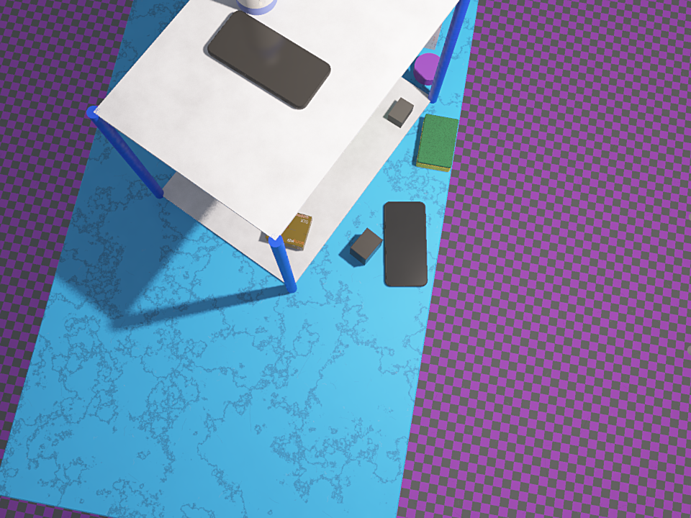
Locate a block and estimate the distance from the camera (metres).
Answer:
[366,246], 1.083 metres

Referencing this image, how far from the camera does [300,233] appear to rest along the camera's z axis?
110.1 centimetres

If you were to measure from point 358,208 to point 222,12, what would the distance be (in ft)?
1.331

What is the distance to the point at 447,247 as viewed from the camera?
1883 millimetres

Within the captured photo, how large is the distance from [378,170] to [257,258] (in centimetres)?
25.6

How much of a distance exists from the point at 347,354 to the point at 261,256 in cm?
21.4

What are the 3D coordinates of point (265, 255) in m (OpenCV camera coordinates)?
(-0.133, -0.007, 1.117)

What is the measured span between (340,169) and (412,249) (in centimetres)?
18.5

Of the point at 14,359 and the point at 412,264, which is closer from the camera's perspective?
the point at 412,264

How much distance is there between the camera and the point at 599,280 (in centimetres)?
187.0

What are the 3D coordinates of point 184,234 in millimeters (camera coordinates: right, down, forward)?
(-269, -40, 1128)

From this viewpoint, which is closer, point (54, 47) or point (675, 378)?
point (675, 378)

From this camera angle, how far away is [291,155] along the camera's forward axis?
81.9 centimetres

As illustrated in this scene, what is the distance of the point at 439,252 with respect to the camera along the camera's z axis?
73.99 inches

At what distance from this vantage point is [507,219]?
190.4 centimetres

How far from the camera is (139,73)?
2.753 feet

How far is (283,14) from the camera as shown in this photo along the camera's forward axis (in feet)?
2.822
